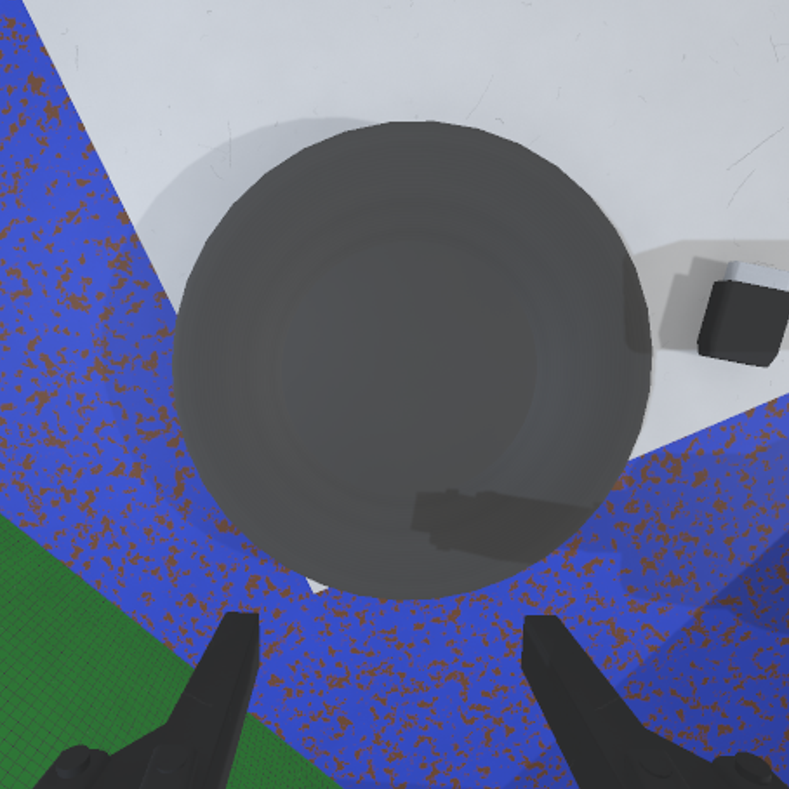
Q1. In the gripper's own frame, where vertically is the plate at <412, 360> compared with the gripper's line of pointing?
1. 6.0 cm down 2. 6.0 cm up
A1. 2. 6.0 cm up

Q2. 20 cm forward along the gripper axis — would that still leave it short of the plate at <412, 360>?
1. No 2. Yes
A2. 1. No

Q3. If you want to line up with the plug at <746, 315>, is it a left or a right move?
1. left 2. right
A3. 2. right

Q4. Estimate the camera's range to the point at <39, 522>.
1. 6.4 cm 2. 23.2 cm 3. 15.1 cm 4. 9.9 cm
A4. 2. 23.2 cm

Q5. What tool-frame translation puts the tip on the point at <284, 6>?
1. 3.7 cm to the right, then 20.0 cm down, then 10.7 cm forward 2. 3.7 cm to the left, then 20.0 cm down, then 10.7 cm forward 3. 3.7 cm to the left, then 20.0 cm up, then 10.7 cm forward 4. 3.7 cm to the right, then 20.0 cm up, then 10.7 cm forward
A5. 3. 3.7 cm to the left, then 20.0 cm up, then 10.7 cm forward

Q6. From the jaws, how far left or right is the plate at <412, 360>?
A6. 1.6 cm to the right

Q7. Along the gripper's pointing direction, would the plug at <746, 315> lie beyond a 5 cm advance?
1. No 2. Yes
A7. 2. Yes

